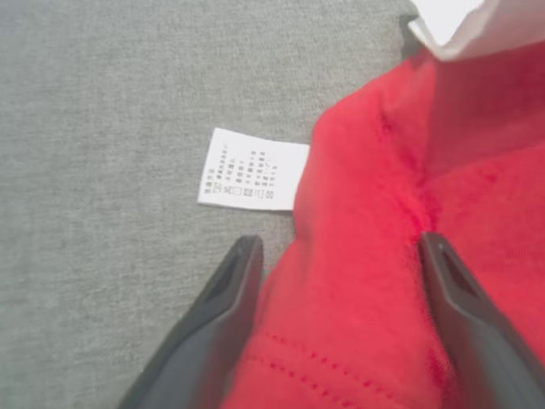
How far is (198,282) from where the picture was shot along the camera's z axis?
0.112m

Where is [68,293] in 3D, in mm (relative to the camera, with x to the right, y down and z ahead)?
(-51, 23, 111)

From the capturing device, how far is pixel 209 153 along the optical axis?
5.13 inches

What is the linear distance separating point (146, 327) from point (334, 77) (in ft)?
0.344

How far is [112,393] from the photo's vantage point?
10.1cm

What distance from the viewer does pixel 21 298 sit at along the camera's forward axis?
4.38 inches

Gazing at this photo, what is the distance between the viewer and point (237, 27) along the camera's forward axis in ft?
0.538

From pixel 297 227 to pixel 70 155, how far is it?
0.073 metres

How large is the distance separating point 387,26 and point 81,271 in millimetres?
148

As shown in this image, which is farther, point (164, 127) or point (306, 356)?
point (164, 127)

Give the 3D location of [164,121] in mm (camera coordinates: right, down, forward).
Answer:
(-35, -27, 138)

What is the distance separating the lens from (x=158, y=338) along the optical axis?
10.6 cm

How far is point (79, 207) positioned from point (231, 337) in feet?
0.223

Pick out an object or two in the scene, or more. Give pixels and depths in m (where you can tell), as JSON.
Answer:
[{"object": "red garment", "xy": [539, 174]}, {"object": "label", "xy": [252, 169], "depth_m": 0.127}]

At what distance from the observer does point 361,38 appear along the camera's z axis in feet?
0.528

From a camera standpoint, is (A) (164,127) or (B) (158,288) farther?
(A) (164,127)

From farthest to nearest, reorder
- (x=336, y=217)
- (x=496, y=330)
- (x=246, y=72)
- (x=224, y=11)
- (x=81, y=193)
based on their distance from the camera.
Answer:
(x=224, y=11) > (x=246, y=72) > (x=81, y=193) > (x=336, y=217) > (x=496, y=330)

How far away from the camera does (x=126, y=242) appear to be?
11.7 centimetres
